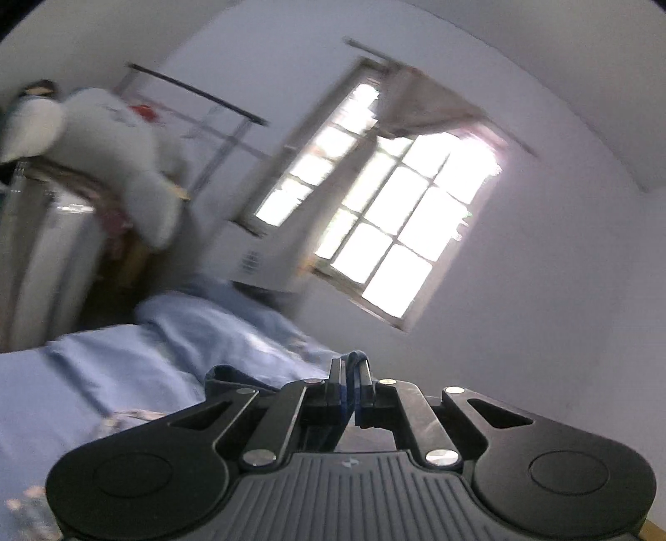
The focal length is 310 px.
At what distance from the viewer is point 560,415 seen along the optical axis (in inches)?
52.96

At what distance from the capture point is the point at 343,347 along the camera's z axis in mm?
1321

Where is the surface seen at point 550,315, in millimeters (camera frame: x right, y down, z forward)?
(1023, 130, 1356)

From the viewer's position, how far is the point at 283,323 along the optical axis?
3.970ft

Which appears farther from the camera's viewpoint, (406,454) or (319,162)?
(319,162)

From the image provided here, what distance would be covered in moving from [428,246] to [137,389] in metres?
1.328

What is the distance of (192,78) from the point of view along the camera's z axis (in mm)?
1308

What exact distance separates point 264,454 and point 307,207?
1.216 meters

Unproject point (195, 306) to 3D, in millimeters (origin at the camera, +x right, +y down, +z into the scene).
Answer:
(-532, 57, 970)

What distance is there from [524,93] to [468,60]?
398 mm

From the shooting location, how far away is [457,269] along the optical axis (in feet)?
4.425

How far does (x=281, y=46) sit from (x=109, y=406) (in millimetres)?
1860

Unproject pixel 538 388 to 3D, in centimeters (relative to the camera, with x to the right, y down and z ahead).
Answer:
(97.3, 51.1, 134.0)

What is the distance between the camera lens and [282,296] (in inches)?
51.59

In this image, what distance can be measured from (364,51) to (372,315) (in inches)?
56.94

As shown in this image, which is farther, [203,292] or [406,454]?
[203,292]

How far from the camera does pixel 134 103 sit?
1.260 m

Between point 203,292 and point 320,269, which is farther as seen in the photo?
point 320,269

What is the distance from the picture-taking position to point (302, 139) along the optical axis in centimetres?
137.1

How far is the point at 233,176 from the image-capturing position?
1.320 m

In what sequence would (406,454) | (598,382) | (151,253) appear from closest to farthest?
(406,454) < (151,253) < (598,382)

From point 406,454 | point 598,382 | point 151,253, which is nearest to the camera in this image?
point 406,454

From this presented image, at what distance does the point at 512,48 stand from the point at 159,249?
219.8cm
